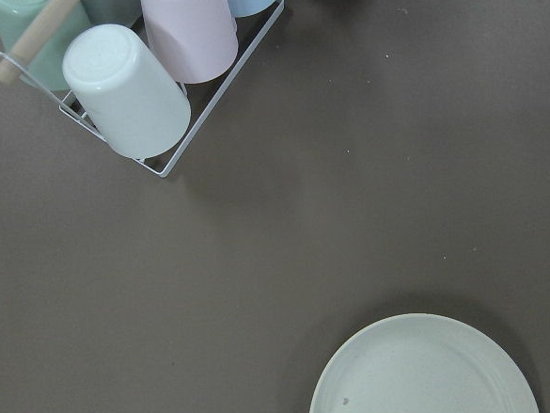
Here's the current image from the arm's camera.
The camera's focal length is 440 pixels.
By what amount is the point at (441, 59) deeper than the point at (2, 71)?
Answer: 0.183 metres
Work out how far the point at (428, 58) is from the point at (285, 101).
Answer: 0.155 metres
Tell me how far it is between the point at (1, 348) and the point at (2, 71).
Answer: 0.281 metres
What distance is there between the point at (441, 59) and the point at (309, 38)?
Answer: 0.138 metres
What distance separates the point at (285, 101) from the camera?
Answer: 0.451 metres
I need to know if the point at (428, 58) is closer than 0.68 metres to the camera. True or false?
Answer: true
